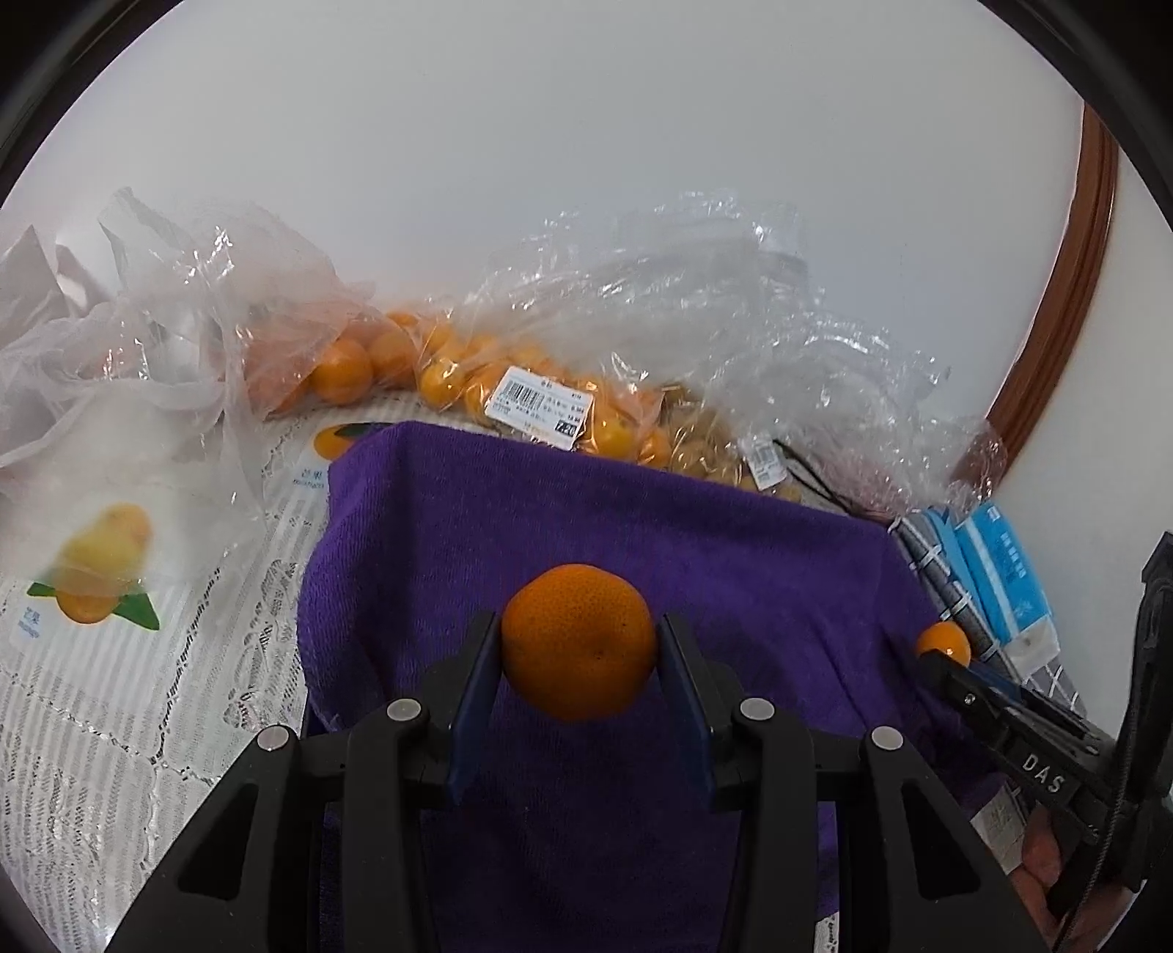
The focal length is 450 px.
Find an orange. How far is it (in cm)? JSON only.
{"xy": [580, 642], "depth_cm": 10.3}
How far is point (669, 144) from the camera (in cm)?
24.6
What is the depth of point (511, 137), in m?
0.23
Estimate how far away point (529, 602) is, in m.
0.11
